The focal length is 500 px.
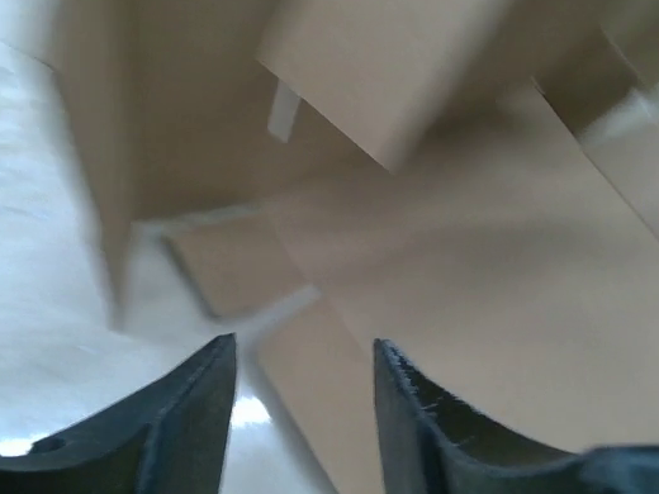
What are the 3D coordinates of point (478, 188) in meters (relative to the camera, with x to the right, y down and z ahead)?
(0.101, -0.040, 0.338)

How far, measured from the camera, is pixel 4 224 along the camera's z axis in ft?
0.789

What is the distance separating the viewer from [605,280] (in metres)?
0.329

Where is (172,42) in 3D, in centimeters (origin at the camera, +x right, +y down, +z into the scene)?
(-4.9, -6.5, 15.8)

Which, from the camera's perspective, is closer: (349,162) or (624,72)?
(349,162)

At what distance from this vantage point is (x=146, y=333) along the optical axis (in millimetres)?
234

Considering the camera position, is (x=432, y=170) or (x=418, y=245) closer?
(x=418, y=245)

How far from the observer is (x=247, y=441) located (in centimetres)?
22.3

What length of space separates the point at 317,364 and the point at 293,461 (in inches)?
1.90

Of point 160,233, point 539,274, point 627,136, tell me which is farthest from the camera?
point 627,136

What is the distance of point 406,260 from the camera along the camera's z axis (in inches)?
11.55

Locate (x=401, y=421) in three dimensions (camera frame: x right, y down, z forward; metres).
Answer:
(0.014, 0.034, 0.096)

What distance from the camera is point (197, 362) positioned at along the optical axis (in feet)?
0.390

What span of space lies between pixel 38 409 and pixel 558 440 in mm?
259

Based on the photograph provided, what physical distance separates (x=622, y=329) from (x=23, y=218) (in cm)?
35.5

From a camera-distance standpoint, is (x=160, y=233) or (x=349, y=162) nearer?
(x=160, y=233)

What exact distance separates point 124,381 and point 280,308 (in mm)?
82

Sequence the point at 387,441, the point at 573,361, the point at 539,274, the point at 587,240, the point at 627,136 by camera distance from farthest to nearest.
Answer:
1. the point at 627,136
2. the point at 587,240
3. the point at 539,274
4. the point at 573,361
5. the point at 387,441

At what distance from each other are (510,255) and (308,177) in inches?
5.44

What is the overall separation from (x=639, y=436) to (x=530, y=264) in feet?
0.386

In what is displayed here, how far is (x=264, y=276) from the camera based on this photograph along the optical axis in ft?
0.867

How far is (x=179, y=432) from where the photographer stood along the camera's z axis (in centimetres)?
8.9

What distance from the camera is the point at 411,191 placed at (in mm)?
320
